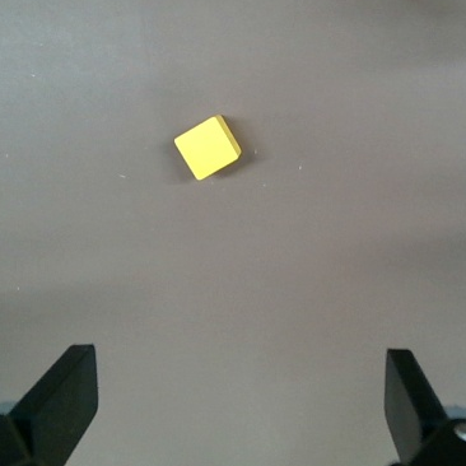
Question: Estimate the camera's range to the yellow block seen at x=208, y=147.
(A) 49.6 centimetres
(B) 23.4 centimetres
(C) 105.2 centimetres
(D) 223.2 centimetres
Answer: (A)

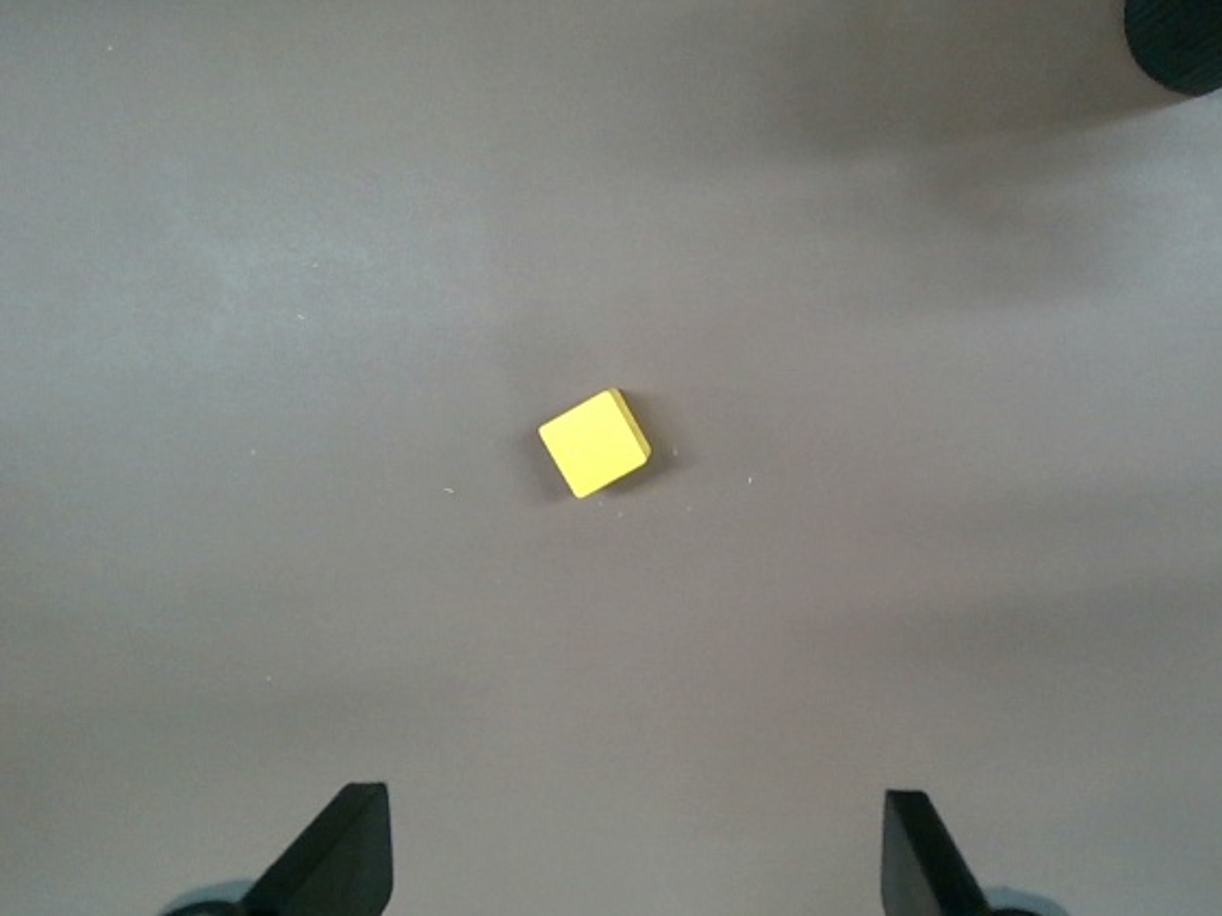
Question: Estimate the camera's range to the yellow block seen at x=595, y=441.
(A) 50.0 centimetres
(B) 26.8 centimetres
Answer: (A)

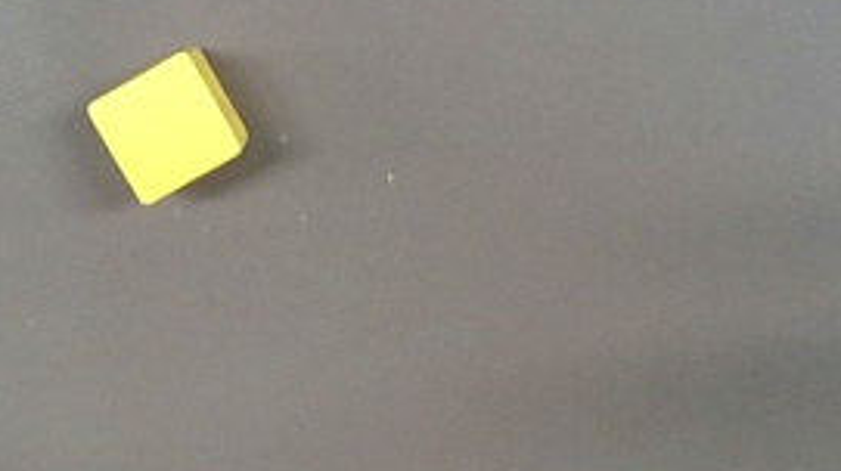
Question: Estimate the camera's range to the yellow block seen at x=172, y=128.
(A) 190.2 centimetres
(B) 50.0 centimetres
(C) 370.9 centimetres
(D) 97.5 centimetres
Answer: (B)

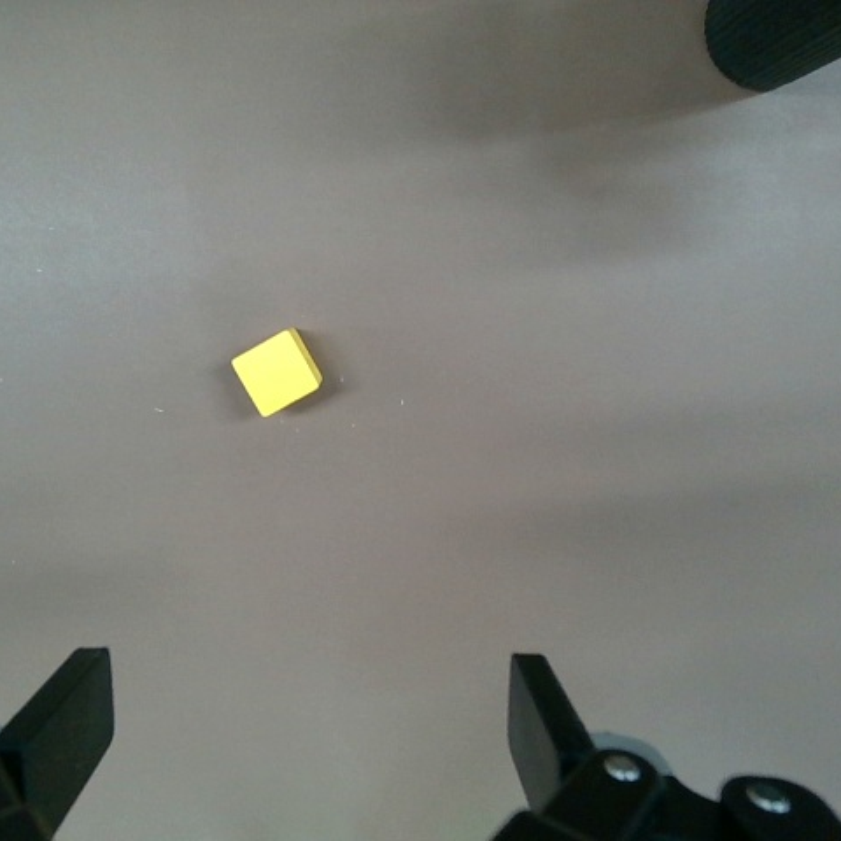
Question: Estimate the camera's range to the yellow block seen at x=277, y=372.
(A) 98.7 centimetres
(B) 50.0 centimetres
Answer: (B)

